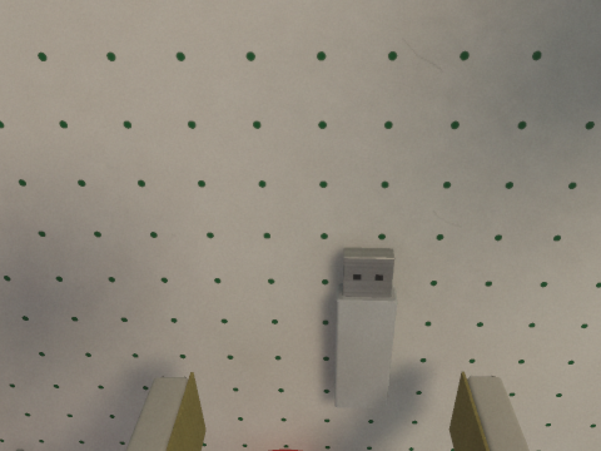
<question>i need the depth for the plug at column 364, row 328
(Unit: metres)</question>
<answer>0.118 metres</answer>
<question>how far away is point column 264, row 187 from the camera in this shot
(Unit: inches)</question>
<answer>4.2 inches</answer>
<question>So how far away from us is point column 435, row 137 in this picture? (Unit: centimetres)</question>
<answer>9.8 centimetres</answer>
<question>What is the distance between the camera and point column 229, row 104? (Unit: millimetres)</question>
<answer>99 millimetres</answer>
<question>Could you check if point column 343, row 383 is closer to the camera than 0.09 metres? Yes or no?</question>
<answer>no</answer>
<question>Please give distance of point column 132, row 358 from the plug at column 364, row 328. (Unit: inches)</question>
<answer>2.8 inches</answer>
